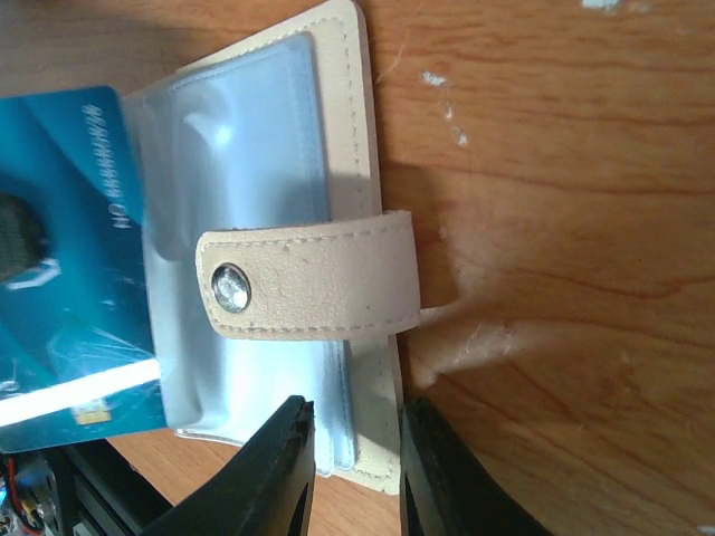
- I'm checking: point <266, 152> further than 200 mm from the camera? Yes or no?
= No.
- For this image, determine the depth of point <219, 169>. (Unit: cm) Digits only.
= 10.9
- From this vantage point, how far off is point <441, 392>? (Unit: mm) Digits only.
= 91
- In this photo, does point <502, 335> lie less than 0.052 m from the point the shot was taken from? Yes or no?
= No.
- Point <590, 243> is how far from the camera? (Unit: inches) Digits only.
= 2.7
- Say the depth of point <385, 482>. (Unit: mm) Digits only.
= 103
